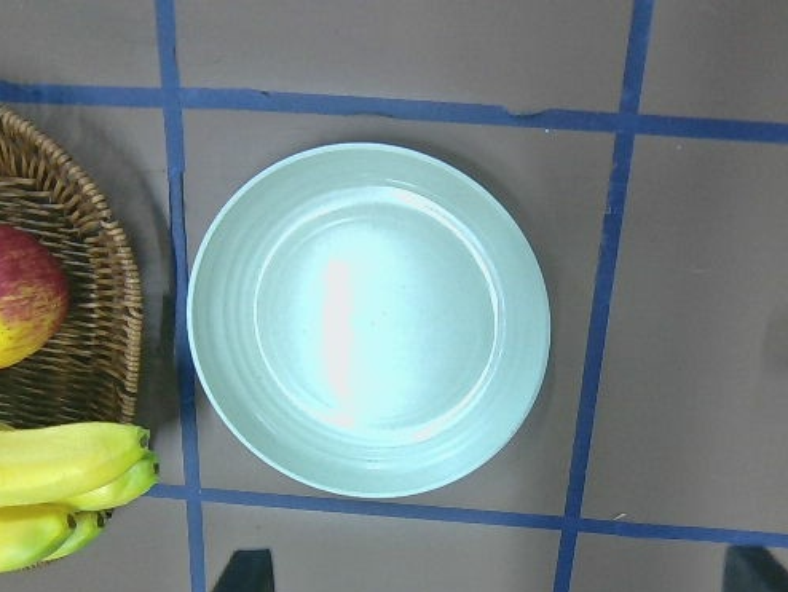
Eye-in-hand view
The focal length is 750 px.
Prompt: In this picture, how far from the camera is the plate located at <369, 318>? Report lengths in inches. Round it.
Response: 17

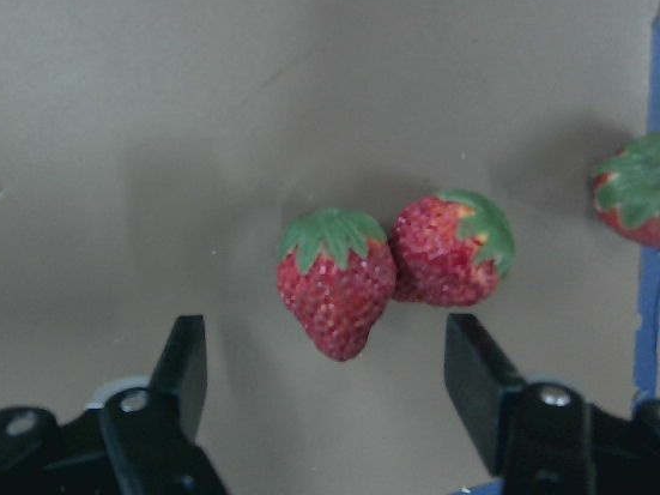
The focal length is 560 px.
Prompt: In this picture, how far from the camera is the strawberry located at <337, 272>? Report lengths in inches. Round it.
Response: 5

